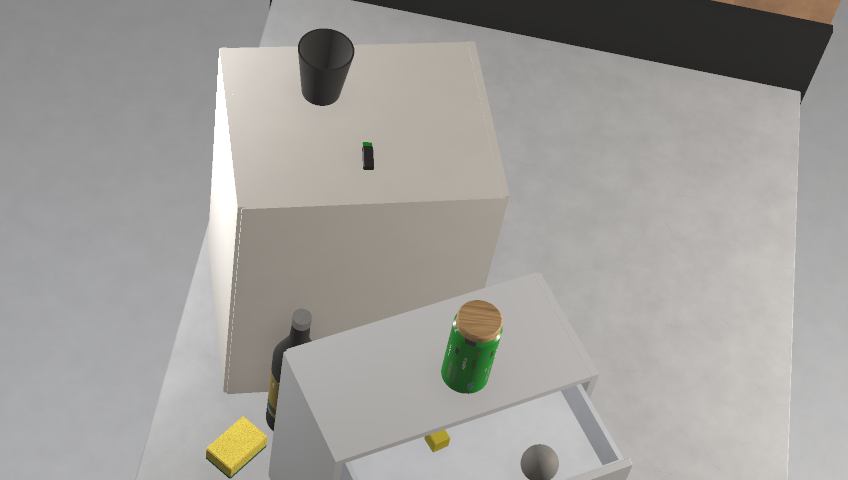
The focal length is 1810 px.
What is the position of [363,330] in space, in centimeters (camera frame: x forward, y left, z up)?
(271.1, 9.0, -13.5)

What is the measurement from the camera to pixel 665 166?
3.471m

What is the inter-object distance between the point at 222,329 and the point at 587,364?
0.642 meters

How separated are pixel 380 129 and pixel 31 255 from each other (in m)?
1.752

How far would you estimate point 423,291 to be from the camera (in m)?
2.883

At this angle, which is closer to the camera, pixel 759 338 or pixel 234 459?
pixel 234 459

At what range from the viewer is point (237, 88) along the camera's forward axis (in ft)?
9.096

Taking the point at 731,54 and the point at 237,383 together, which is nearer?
the point at 237,383

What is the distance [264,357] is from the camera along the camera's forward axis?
9.743 ft

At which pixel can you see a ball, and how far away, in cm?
(539, 462), 265.3 cm

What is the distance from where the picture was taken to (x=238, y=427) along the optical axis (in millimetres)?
2972

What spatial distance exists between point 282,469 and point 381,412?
1.009 feet

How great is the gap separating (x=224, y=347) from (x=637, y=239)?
0.834 meters

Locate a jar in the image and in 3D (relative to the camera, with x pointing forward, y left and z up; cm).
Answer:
(472,346), at (256.1, -6.8, -15.0)

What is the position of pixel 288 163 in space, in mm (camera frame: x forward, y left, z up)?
(2698, 202, 114)

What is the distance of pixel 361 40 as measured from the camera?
140.26 inches

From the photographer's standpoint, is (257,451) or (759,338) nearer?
(257,451)

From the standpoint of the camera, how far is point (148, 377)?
411.8cm

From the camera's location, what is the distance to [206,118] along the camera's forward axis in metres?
4.591
